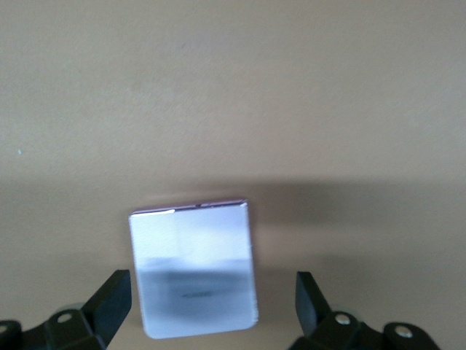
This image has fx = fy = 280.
The phone at pixel (193,251) closer than 2 inches to the fingertips? Write 1 for yes and 0 for no. -> 1
